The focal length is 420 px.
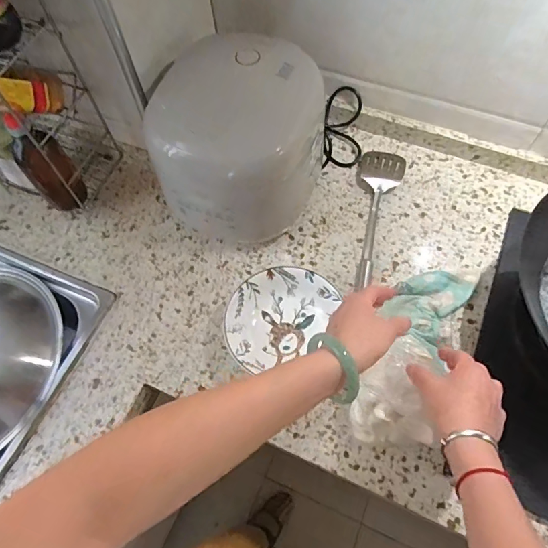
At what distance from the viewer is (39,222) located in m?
0.742

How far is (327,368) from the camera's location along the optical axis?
35.1 centimetres

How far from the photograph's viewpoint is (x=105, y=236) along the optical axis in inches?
28.41

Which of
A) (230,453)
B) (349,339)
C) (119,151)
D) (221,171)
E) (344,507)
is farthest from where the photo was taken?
(344,507)

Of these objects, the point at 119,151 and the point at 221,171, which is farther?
the point at 119,151

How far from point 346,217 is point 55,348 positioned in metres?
0.507

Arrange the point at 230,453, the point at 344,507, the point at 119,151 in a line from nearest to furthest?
the point at 230,453 < the point at 119,151 < the point at 344,507

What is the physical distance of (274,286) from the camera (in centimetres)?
65.2

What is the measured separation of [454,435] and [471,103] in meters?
0.557

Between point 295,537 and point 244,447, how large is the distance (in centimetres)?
110.7

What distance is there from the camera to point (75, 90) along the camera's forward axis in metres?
0.620

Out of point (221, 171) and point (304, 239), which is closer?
point (221, 171)

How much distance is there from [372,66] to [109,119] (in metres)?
0.454

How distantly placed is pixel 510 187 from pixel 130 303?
672 mm

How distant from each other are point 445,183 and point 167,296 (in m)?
0.516

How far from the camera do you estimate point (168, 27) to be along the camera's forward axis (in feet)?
2.082

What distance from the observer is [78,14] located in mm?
582

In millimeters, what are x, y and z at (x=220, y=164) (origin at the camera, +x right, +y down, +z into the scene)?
(-76, -155, 599)

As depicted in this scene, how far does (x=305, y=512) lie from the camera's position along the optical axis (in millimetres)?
1248

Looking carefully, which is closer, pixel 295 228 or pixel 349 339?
pixel 349 339

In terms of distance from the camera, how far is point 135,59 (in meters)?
0.602

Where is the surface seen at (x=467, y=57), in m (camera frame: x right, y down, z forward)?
(0.293, -0.328, 0.638)

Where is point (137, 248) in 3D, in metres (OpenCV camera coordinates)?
(-0.230, -0.044, 0.712)
